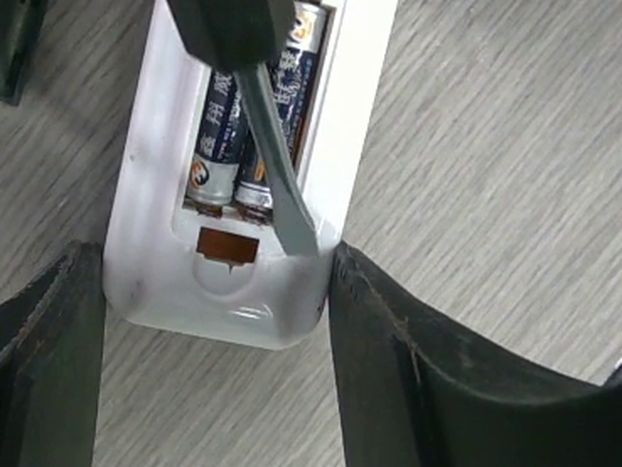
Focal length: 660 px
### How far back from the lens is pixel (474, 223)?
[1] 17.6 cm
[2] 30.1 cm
1

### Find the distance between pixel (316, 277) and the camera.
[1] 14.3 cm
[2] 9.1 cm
1

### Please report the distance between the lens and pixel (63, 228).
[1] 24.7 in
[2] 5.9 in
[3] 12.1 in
2

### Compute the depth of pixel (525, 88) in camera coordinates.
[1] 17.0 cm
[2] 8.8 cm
1

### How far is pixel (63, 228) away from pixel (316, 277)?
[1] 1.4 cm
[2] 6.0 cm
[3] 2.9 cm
2

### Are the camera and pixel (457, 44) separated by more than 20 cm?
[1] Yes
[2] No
2

